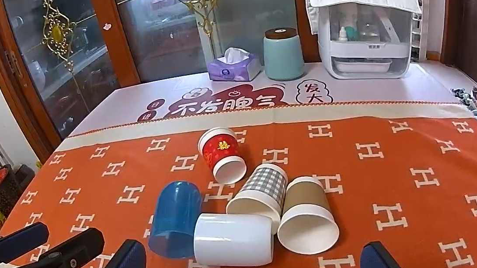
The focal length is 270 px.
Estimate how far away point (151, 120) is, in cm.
68.3
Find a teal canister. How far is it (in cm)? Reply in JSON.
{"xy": [283, 55], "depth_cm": 69.2}
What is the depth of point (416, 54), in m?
2.765
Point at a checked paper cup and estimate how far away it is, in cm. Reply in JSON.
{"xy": [261, 193], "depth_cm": 34.0}
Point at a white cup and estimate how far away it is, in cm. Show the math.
Position in the image: (232, 239)
Edges: (193, 240), (273, 241)
Size in pixels = sqrt((273 - 193)**2 + (241 - 240)**2) = 80 px
Real size ~ 9.7 cm
Distance from the camera = focal length * real size / size in pixels = 270 * 9.7 / 80 = 32.7 cm
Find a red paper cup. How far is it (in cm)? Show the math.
Position in the image: (221, 155)
Edges: (210, 129), (236, 181)
Size in pixels = sqrt((236 - 210)**2 + (181 - 129)**2) = 58 px
Real size ~ 10.1 cm
Distance from the camera = focal length * real size / size in pixels = 270 * 10.1 / 58 = 47.0 cm
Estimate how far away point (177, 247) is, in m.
0.343
